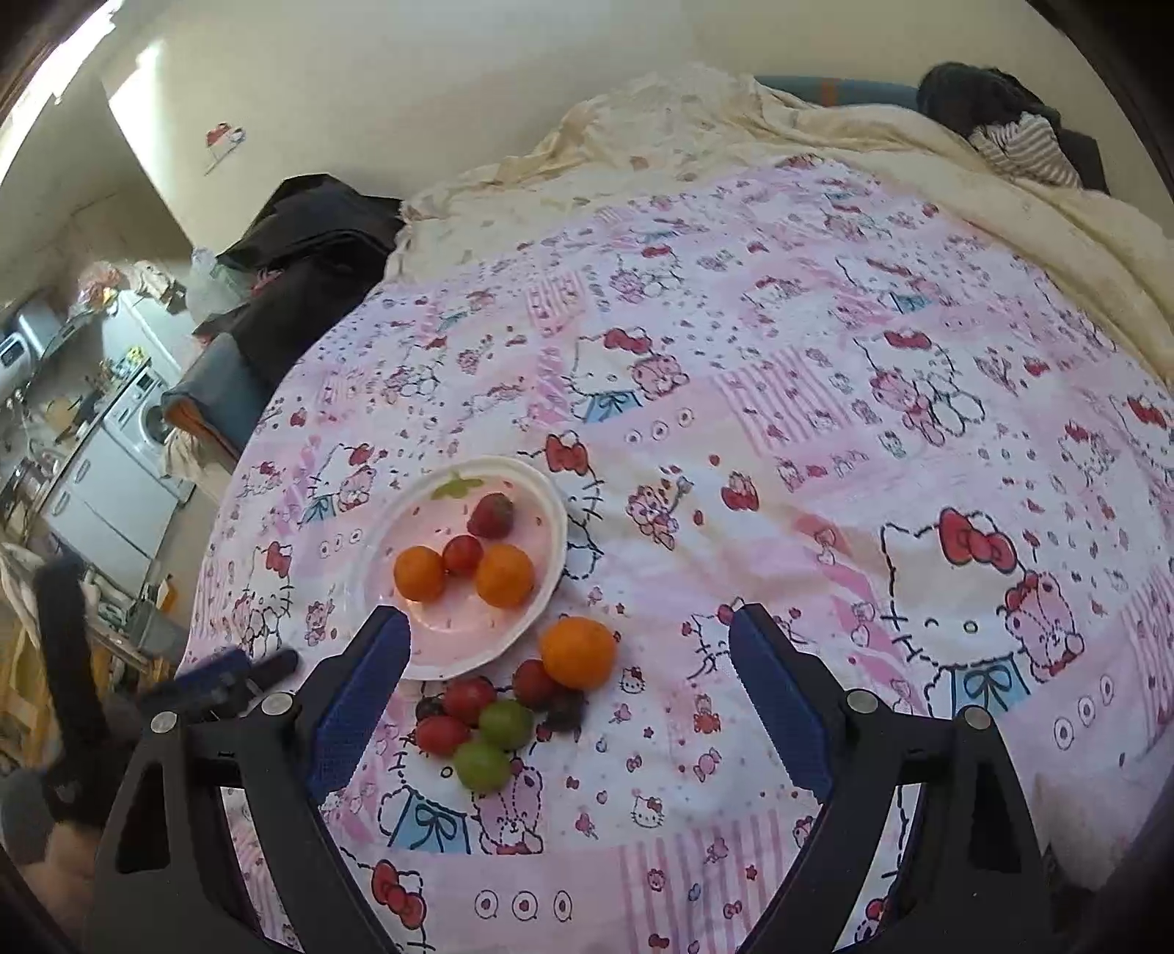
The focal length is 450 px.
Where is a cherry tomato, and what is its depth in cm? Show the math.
Pixel: (463, 555)
Opposite edges: (451, 575), (471, 535)
Span in the image = sqrt((471 - 451)^2 + (575 - 535)^2) = 45 px
True span ≈ 3.4 cm
Depth = focal length * true span / span in the image = 450 * 3.4 / 45 = 34.0 cm
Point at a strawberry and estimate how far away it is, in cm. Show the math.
Pixel: (490, 516)
Opposite edges: (483, 539), (504, 495)
Span in the image = sqrt((504 - 483)^2 + (539 - 495)^2) = 49 px
True span ≈ 3.9 cm
Depth = focal length * true span / span in the image = 450 * 3.9 / 49 = 35.8 cm
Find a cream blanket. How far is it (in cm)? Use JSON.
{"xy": [734, 118], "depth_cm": 87.2}
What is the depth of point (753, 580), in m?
0.25
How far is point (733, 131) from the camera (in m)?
0.86
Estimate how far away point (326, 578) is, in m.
0.39
